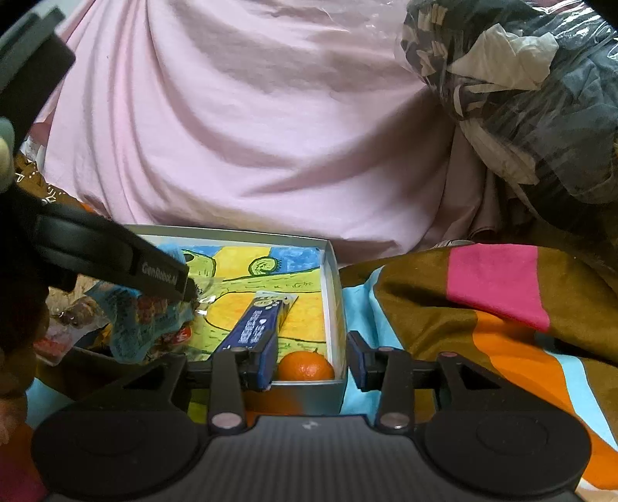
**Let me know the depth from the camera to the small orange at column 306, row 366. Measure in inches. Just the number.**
6.4

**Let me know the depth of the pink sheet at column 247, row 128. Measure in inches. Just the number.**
14.9

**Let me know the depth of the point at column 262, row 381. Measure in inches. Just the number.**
3.7

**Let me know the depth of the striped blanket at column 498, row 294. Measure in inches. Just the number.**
7.5

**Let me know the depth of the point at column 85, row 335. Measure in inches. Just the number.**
6.2

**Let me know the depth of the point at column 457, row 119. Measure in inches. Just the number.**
11.9

